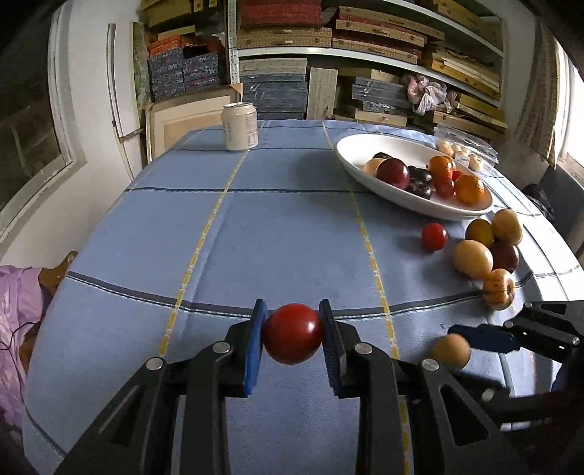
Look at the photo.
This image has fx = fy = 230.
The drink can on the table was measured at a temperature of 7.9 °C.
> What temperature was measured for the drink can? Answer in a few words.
7.9 °C
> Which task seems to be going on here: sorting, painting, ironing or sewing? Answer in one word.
Sorting
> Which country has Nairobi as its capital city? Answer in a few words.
Kenya
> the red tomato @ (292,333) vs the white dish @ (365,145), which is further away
The white dish, it's more distant.
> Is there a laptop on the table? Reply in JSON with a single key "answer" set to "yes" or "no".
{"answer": "no"}
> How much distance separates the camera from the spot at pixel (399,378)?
Maybe 64mm.
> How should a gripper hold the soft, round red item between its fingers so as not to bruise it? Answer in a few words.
Gently, with light pressure
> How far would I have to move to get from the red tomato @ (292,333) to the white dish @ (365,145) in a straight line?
Approximately 354mm.
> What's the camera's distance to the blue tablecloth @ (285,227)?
Close to 219mm.
